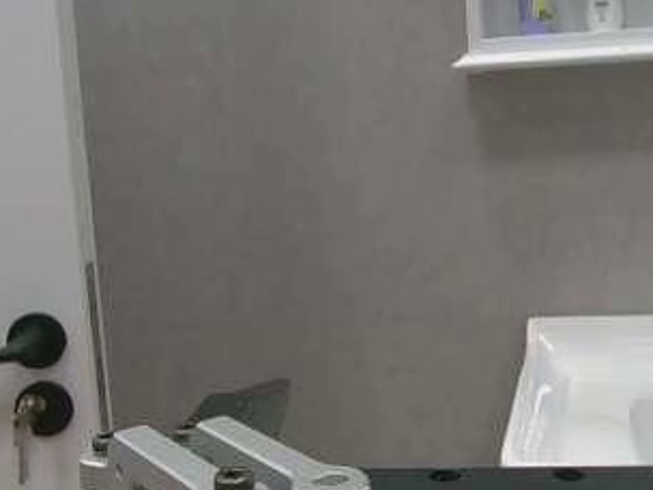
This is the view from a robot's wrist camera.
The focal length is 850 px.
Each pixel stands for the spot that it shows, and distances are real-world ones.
spatial distance pixel (54,469) to pixel (559,3): 491 mm
pixel (54,469) camera range: 556 mm
pixel (419,183) depth value: 720 mm
depth of pixel (196,52): 761 mm
distance camera to pixel (342,334): 757 mm
pixel (342,334)–pixel (439,211) distance: 141 mm
spatial distance pixel (196,383) to pixel (196,52): 303 mm
pixel (196,383) depth estimate: 800 mm
